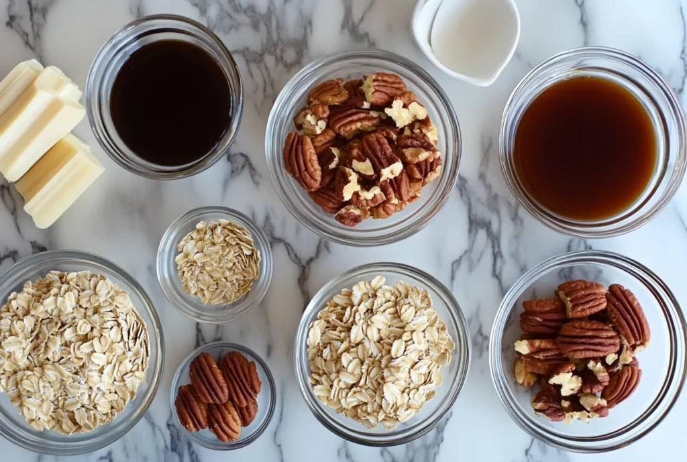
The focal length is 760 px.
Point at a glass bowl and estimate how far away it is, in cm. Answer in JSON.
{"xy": [356, 70], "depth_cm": 44.6}
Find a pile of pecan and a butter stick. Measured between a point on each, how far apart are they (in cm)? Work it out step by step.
Pile of pecan: pixel (362, 147), depth: about 41.3 cm
Butter stick: pixel (58, 180), depth: about 43.0 cm
Offset across the image: about 17.2 cm
Depth offset = 43.0 - 41.3 = 1.7 cm
Total distance = sqrt(offset across the image^2 + depth offset^2) = sqrt(17.2^2 + 1.7^2) = 17.3 cm
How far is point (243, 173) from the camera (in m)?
0.453
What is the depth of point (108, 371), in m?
0.414
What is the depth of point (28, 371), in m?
0.413
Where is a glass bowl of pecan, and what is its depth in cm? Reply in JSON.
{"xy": [363, 147], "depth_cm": 41.2}
